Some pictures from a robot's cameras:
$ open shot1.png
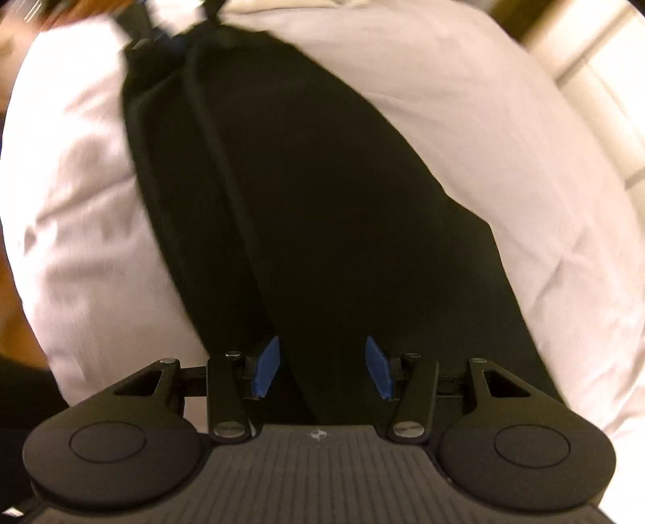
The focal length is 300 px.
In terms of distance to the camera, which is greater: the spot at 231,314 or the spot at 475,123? The spot at 475,123
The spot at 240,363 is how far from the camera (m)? 0.09m
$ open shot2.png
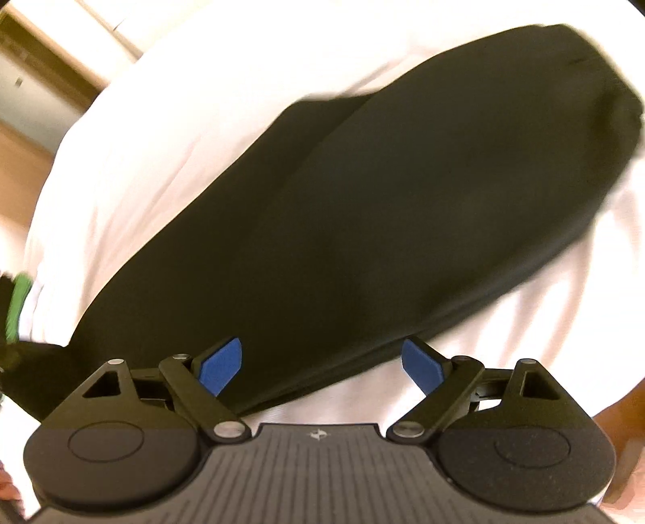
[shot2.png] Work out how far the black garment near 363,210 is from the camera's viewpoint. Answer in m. 0.22m
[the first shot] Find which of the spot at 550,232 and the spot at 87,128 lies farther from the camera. The spot at 550,232
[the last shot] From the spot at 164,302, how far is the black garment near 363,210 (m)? 0.22m
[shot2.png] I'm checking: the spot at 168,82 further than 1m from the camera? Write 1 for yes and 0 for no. 0
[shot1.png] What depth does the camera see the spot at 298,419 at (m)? 0.14m
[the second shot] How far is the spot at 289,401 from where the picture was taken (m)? 0.21m
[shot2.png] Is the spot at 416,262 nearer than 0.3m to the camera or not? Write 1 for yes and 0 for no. 1
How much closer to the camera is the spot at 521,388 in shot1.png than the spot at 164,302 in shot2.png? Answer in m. 0.22m
